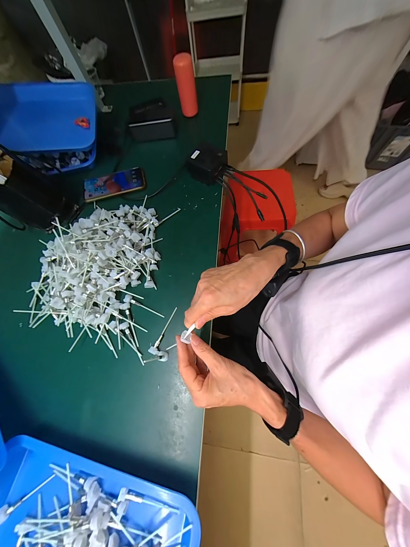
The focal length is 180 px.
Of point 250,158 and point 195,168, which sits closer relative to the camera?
point 195,168

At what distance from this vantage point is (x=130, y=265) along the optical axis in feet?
1.28

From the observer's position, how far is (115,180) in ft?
1.61

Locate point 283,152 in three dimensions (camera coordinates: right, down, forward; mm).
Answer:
(414, -634, 954)

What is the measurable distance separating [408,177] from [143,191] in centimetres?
49.6

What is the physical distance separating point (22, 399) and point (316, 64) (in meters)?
1.19

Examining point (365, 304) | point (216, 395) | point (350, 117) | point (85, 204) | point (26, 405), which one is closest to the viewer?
point (365, 304)

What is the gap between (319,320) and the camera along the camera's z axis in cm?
23.9

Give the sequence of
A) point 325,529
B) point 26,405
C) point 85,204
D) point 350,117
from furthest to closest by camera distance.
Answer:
point 350,117 > point 325,529 > point 85,204 > point 26,405

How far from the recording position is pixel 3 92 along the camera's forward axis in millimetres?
478

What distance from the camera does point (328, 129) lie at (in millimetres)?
1201

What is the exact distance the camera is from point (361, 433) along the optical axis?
18.0 cm

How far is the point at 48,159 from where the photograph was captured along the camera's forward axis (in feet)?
1.67

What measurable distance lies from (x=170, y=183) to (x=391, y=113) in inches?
76.63

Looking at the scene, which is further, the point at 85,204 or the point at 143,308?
the point at 85,204

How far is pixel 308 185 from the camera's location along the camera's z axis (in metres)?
1.41

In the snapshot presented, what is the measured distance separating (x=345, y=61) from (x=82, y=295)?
1.06 m

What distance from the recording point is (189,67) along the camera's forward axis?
474mm

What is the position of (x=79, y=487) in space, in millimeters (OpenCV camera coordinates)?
(-196, 333, 283)

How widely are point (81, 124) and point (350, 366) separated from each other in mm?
736

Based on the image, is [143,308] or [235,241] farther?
[235,241]

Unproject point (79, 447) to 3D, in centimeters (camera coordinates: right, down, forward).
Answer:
(-21.3, 29.4, 30.7)

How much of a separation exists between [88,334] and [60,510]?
254mm
